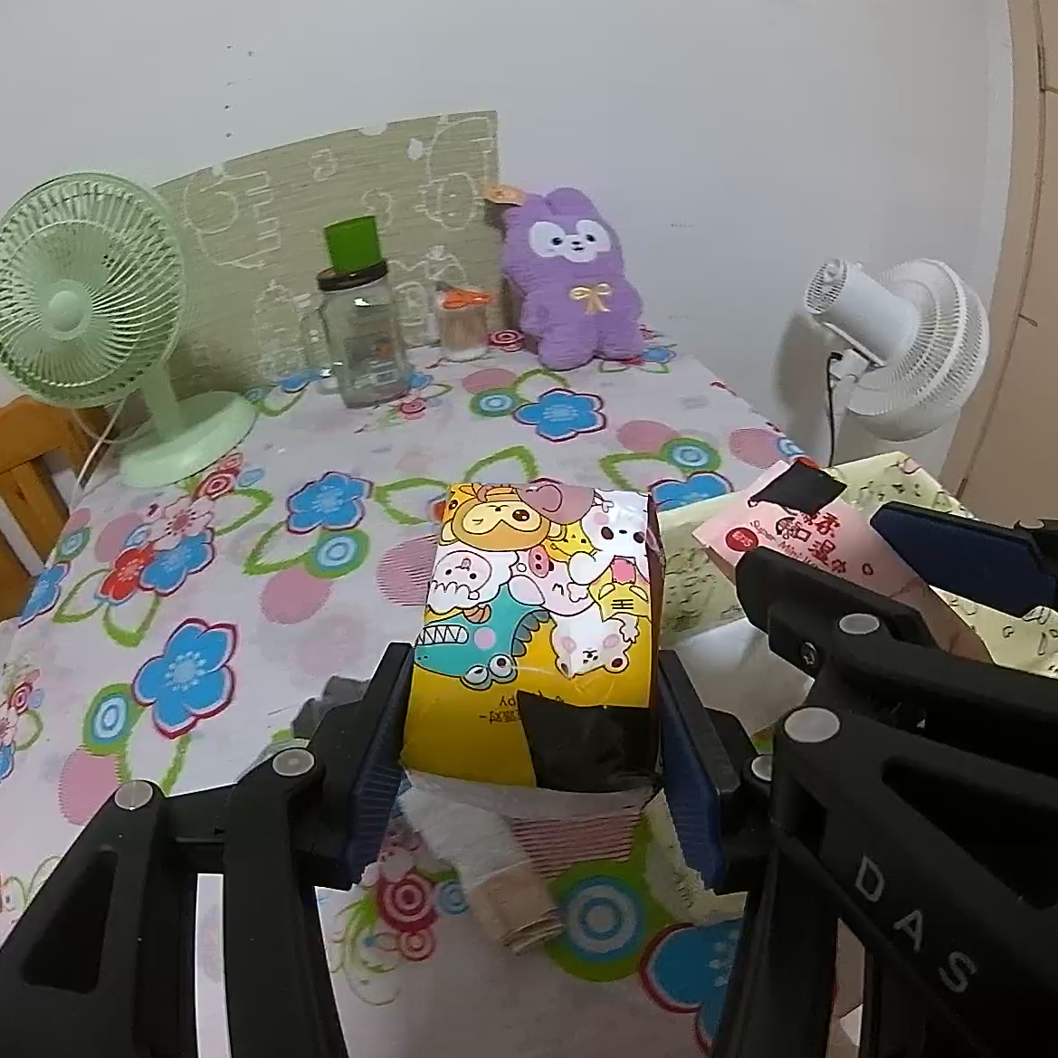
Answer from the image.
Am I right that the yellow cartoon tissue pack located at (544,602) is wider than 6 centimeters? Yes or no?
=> No.
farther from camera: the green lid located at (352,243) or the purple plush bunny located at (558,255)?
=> Probably the purple plush bunny.
